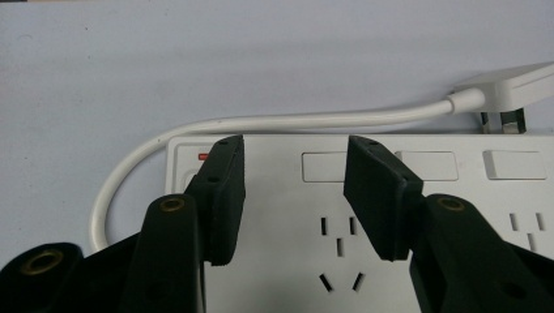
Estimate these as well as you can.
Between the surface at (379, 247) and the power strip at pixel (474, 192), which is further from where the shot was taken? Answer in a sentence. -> The power strip at pixel (474, 192) lies farther out.
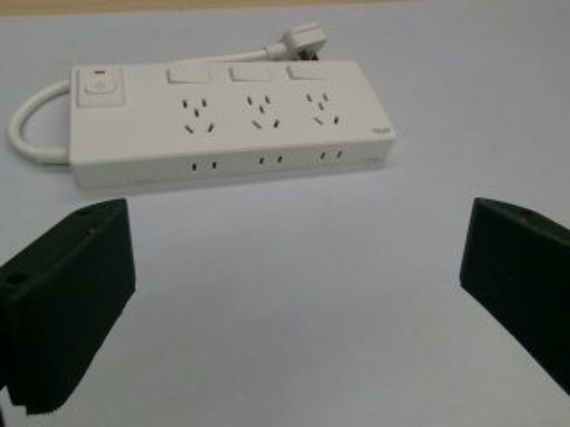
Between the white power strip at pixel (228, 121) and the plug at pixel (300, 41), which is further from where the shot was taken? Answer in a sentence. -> The plug lies farther out.
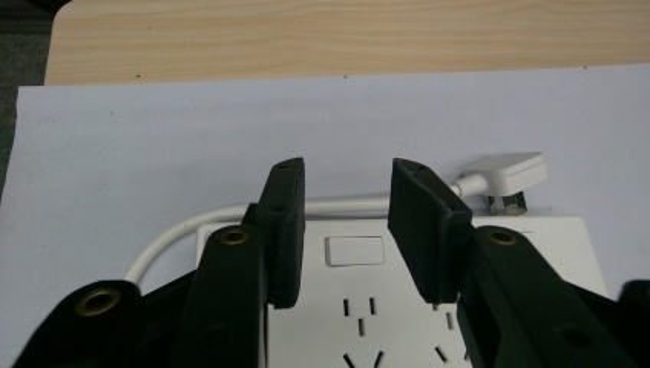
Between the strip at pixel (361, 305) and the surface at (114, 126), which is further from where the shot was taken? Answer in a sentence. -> The surface at (114, 126) lies farther out.
